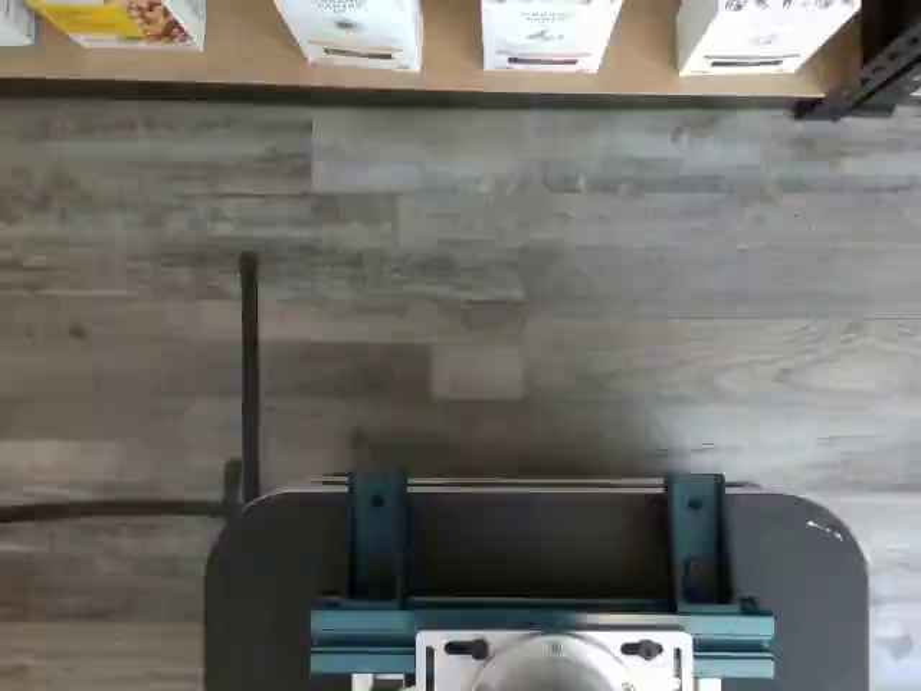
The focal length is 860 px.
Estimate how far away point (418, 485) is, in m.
0.693
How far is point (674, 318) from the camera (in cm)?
98.3
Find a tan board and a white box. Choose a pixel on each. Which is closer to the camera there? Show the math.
Tan board: at (251, 49), depth ≈ 92.7 cm
White box: at (727, 36), depth ≈ 79.1 cm
Comparison: 79.1 < 92.7
Closer: white box
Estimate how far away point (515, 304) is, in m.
0.987
